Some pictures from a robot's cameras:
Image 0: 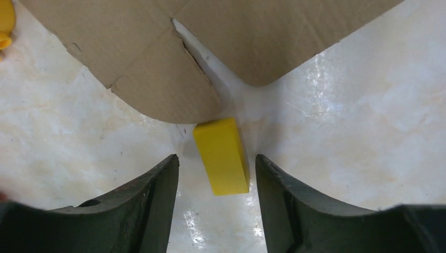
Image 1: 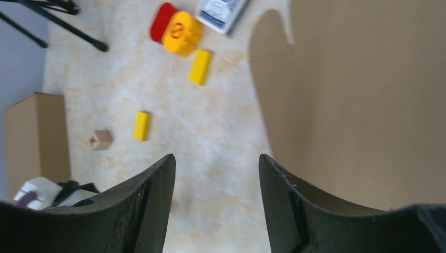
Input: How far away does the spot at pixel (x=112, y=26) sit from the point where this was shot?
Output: 47.0 cm
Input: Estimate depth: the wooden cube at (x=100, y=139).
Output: 44.1 cm
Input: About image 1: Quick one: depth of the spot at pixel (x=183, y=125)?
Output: 37.2 cm
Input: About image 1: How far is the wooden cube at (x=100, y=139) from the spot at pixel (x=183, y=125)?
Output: 18.9 cm
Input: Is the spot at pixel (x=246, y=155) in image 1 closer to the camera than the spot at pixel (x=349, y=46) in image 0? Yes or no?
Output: No
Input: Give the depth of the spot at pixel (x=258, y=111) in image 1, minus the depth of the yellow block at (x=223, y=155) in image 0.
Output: 17.0 cm
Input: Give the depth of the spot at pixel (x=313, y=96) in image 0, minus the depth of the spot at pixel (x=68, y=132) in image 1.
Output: -41.4 cm
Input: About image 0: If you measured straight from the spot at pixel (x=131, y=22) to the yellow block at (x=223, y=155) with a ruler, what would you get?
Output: 9.1 cm
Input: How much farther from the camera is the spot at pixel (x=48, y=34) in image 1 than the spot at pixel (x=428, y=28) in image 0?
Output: 49.7 cm
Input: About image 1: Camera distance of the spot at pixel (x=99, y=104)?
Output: 48.4 cm
